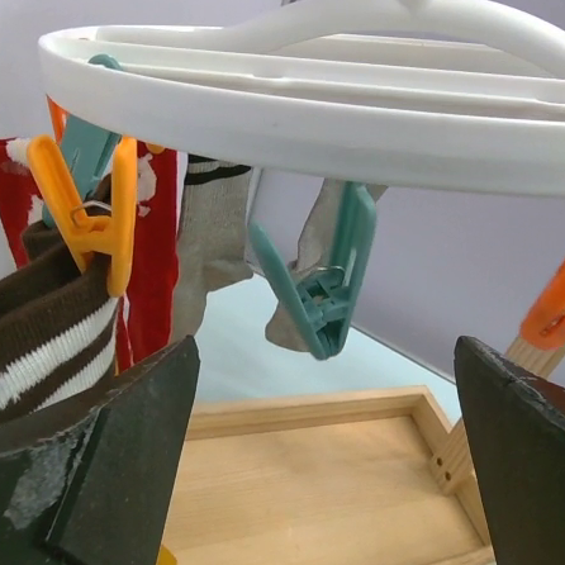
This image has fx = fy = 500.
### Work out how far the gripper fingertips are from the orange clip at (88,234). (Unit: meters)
The orange clip at (88,234) is located 0.081 m from the end effector's fingertips.

